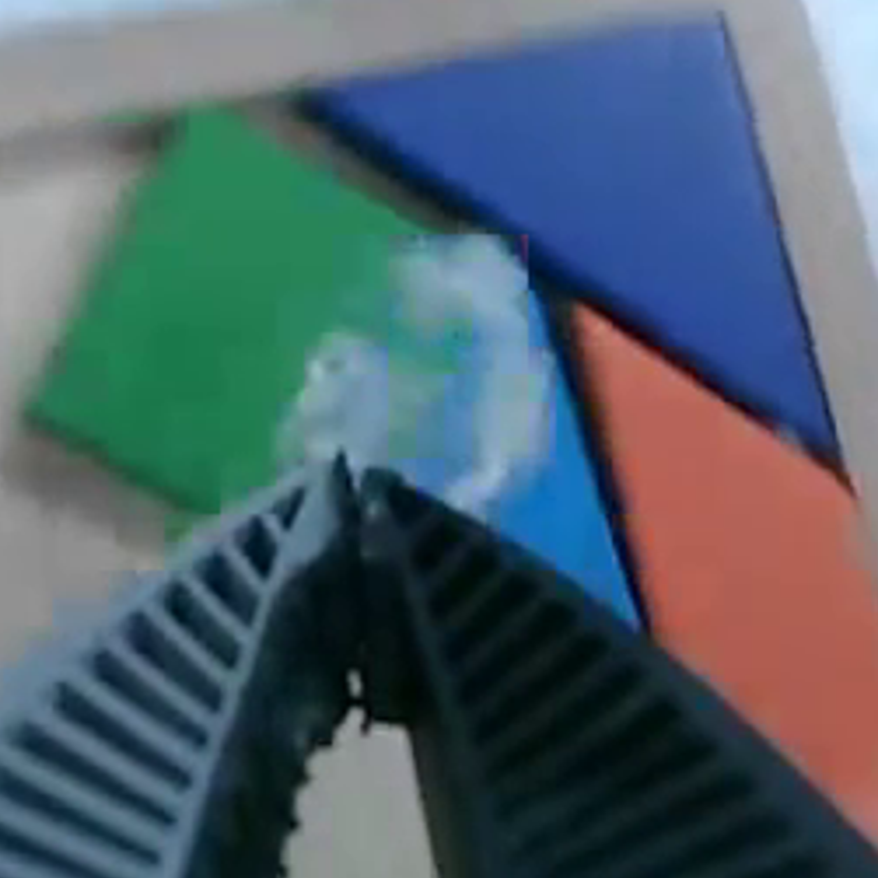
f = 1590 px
Operator: Which half of the picture would contain the green square, left or right, after a flip that keeps the top and bottom edges where they are?
Robot: Right
Operator: Does a band rising from the image's bottom edge touch the light blue triangle near (550,463) before it touches the orange parallelogram?
Robot: No
Operator: Moving the orange parallelogram only sideways to close the gap with the dark blue triangle near (603,183), does it go left or right?
Robot: Left
Operator: Counting pixel columns from the left edge, does the orange parallelogram come before the middle column?
Robot: No
Operator: Of the light blue triangle near (550,463) or the green square, which one would someone be wrong to call the one on the left in this photo?
Robot: The light blue triangle
Operator: With y measured upward from the image's bottom edge, which of the light blue triangle near (550,463) or the green square comes first when sorting by y ascending?
Robot: The light blue triangle
